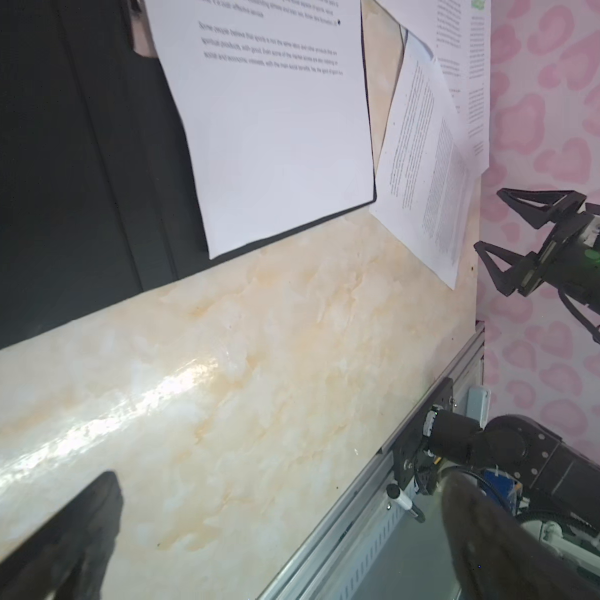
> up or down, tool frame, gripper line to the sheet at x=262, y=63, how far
up by 4.6 inches
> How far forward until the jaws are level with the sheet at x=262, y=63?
roughly 7.7 inches
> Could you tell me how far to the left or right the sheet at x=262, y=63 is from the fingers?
left by 0.3 inches
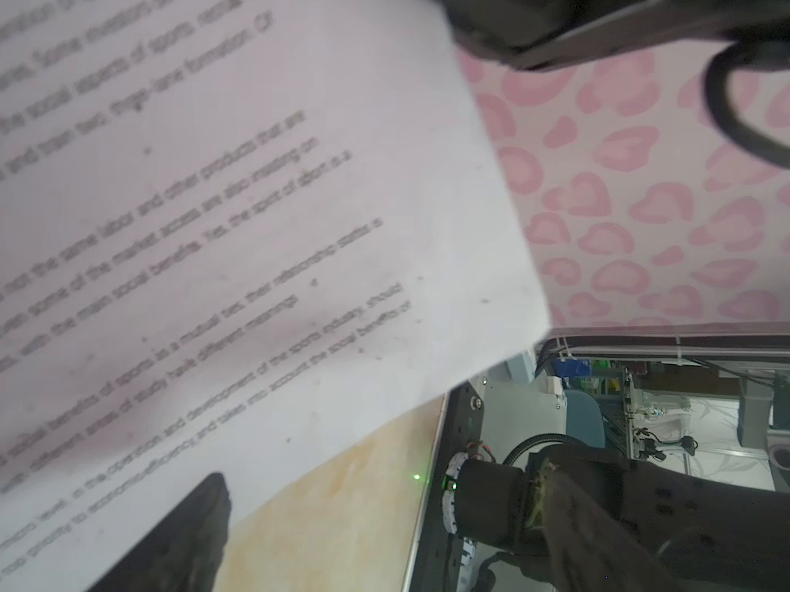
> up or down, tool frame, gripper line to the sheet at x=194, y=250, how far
up by 2.1 inches
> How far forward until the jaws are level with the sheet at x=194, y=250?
roughly 1.0 inches
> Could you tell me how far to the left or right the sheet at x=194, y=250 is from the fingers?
left by 1.8 inches
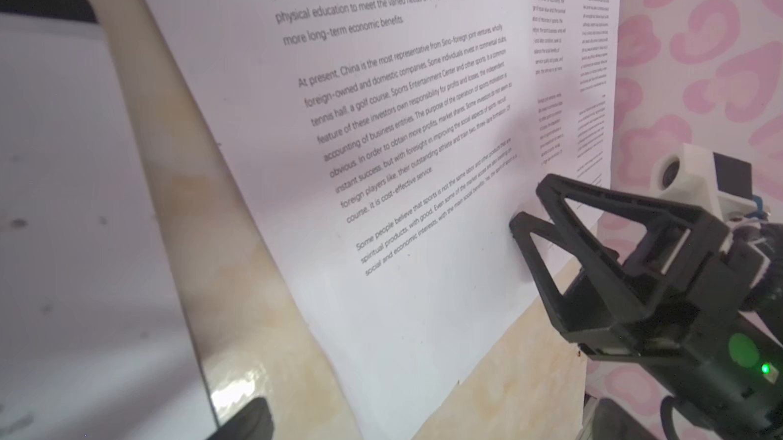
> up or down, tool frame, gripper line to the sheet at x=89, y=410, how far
up by 0.4 inches
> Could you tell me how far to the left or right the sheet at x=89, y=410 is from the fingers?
left by 3.4 inches
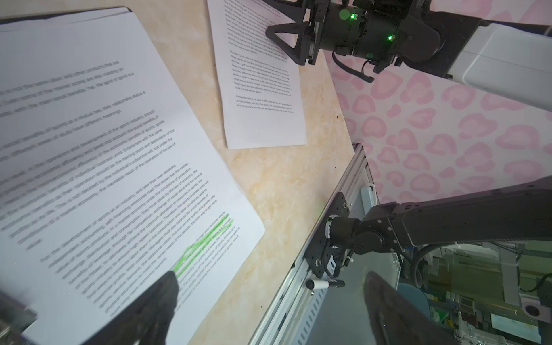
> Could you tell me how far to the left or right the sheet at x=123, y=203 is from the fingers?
left by 5.5 inches
